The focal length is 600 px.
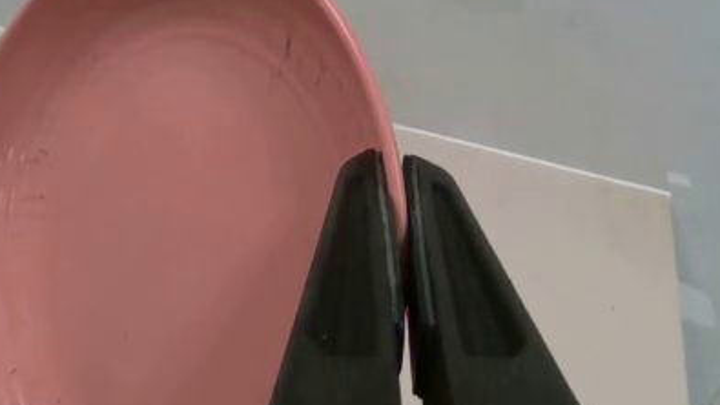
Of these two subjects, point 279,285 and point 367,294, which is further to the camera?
point 279,285

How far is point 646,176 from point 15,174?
27.57 inches

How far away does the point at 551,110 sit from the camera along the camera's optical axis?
0.72m

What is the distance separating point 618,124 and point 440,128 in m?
0.21

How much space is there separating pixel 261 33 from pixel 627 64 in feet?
2.02

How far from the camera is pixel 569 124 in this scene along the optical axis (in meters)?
0.72

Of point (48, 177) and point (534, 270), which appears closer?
point (48, 177)

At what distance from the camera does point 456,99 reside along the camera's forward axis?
75.3cm

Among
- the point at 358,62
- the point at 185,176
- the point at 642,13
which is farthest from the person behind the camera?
the point at 642,13

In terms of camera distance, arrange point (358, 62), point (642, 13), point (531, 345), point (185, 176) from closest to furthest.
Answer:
point (531, 345), point (358, 62), point (185, 176), point (642, 13)

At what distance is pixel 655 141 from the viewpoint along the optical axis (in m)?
0.69

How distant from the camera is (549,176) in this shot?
755 millimetres

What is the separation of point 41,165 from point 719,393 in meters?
0.95

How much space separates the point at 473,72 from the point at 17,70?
2.010 feet

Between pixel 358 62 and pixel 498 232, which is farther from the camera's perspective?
pixel 498 232

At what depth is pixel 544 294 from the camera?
0.61 metres

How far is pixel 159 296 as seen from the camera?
0.16m

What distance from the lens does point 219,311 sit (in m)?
0.15

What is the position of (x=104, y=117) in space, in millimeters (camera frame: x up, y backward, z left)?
(25, -174, 76)

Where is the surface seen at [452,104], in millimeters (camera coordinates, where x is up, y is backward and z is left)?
(125, -758, -117)

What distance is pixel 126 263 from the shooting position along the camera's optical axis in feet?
0.55

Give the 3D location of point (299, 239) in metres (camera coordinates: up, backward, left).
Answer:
(-0.009, -0.139, 0.014)

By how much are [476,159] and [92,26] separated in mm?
648
